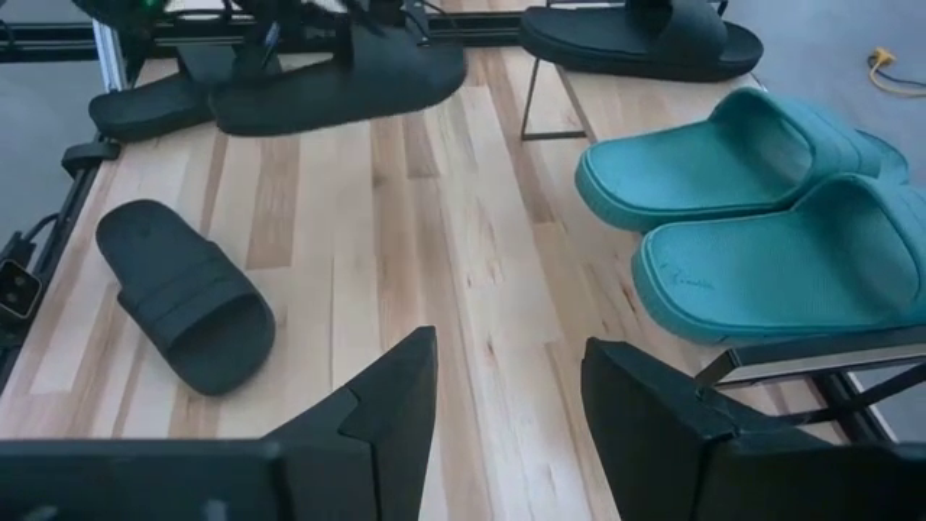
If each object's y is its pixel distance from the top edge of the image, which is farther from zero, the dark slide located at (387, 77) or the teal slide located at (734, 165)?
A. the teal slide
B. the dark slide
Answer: A.
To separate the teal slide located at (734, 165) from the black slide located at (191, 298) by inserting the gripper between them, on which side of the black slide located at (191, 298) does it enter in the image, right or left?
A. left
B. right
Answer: B.
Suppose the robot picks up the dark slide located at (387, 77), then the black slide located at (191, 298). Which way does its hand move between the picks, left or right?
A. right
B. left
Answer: B.
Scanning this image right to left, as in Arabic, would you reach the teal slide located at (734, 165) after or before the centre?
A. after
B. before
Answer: B.
